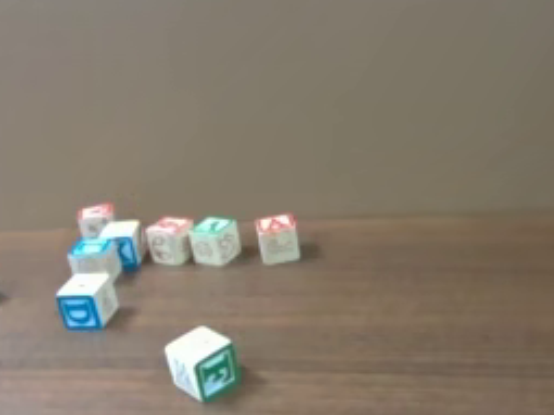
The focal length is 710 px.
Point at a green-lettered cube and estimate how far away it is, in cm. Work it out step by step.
Position in the image: (203, 359)
Endpoints: (189, 334), (219, 394)
Span in the image = √((219 − 189)² + (394 − 334)²) = 67 px
Actual span ≈ 4.0 cm
Distance from the camera = focal length × actual span ÷ span in the image = 710 × 4.0 ÷ 67 = 42.4 cm
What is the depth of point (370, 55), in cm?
57.7
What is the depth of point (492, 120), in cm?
58.7
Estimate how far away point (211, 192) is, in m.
0.653
